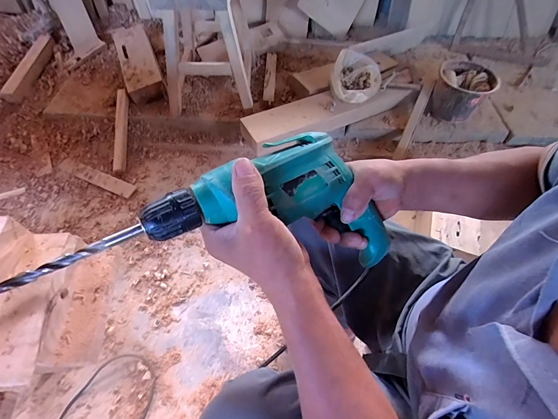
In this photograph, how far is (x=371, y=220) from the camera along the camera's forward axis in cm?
36.0

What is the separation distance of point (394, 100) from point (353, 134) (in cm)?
20.6

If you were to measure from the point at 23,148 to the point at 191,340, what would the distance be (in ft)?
3.54

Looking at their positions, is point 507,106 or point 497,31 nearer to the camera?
point 507,106

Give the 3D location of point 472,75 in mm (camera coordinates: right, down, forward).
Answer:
(731, -505, 1121)

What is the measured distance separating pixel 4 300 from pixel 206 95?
4.057 ft

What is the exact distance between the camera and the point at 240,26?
121.3 centimetres

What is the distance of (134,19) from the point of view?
5.254ft

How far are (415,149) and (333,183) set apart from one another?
1142 millimetres

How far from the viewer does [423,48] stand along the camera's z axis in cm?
139.2

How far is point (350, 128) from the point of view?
1.25 meters

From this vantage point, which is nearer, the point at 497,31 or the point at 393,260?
the point at 393,260

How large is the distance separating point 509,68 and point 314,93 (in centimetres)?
95.6

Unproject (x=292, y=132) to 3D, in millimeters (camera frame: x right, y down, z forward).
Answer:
(51, -297, 1145)

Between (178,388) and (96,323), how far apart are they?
636 mm

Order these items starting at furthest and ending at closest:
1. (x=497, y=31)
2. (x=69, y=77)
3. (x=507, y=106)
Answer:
(x=497, y=31) > (x=69, y=77) > (x=507, y=106)

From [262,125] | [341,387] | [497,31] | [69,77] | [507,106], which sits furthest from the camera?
[497,31]

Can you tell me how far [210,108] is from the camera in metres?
1.30

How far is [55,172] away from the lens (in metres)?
1.18

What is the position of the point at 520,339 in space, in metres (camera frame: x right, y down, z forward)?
(0.179, 0.096, 0.220)

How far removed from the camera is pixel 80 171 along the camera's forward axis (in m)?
1.18

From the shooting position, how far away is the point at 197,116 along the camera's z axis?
1245 mm

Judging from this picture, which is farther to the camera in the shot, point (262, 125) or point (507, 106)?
point (507, 106)
